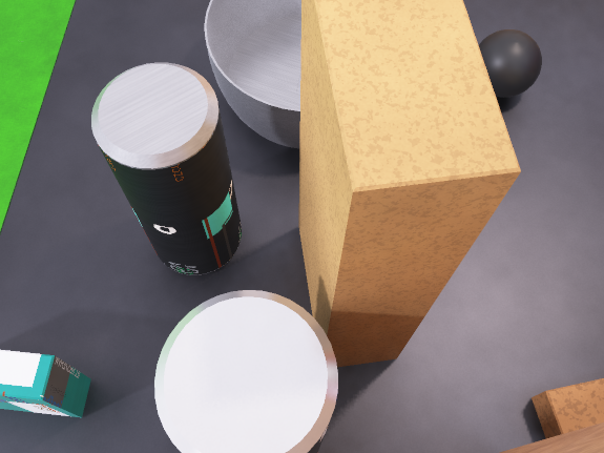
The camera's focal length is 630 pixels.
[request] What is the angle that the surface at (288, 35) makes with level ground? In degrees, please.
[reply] 0
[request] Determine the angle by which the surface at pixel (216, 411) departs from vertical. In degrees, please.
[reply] 90
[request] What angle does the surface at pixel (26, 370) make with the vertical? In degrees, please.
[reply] 90
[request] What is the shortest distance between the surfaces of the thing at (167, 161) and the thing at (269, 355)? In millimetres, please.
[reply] 54
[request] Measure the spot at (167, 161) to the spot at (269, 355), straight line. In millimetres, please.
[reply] 86
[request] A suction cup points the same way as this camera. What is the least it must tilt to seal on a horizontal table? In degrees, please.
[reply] 24
